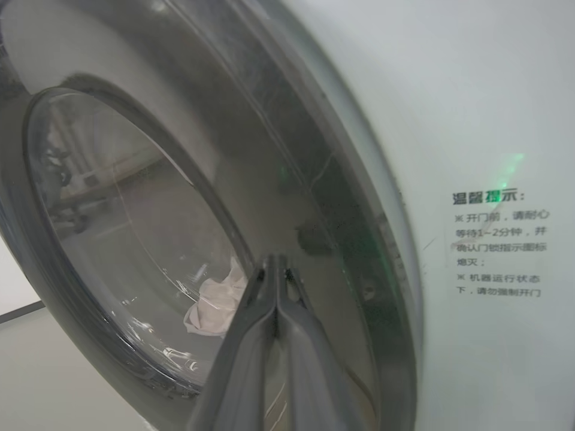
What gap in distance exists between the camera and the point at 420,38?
7.4 centimetres

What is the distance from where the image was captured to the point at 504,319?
0.092 metres

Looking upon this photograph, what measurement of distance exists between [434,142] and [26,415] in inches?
39.12

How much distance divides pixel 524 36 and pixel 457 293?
72 millimetres

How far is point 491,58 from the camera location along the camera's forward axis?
2.71 inches

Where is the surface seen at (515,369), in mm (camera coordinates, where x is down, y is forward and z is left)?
(51, 97, -75)

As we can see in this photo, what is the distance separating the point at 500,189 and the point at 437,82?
0.033 m

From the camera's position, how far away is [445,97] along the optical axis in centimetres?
7.8

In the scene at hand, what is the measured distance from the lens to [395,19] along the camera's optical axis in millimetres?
75

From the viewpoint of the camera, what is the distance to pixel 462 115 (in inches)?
3.00

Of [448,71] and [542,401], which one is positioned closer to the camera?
[448,71]

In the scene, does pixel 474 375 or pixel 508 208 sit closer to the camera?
pixel 508 208

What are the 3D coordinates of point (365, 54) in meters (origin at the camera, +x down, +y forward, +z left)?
(-0.045, 0.082, -0.022)

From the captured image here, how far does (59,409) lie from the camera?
2.071 feet

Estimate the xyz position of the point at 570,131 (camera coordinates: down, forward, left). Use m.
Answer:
(-0.019, 0.068, -0.065)

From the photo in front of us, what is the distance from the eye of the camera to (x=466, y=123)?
0.077 m

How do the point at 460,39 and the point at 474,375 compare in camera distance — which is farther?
the point at 474,375

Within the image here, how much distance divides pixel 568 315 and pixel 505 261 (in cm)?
2.3

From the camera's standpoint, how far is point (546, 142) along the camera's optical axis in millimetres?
71

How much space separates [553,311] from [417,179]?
5.4 centimetres

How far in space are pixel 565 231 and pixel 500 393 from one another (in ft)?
0.211
